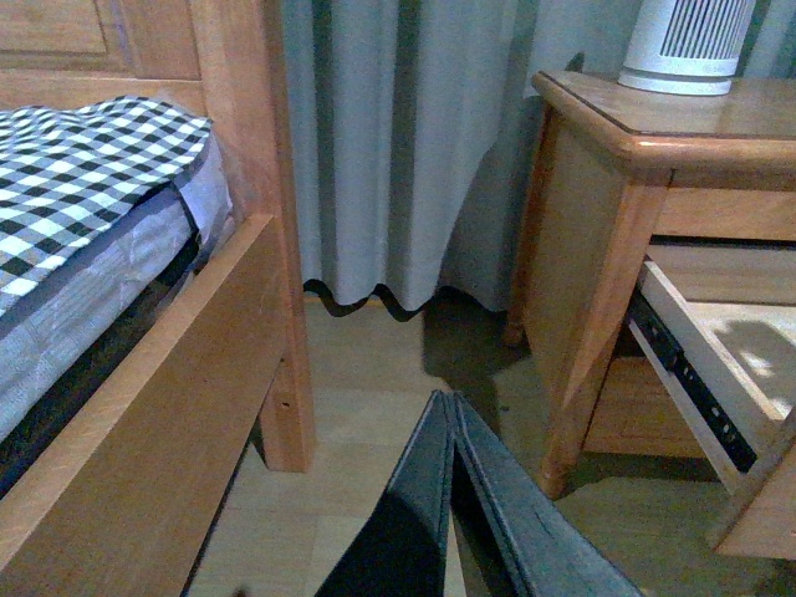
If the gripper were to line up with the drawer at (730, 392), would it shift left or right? Right
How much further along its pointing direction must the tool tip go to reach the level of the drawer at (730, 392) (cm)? Roughly 17.4 centimetres
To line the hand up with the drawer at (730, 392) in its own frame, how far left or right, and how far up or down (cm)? Right: 21.1 centimetres, down: 14.2 centimetres
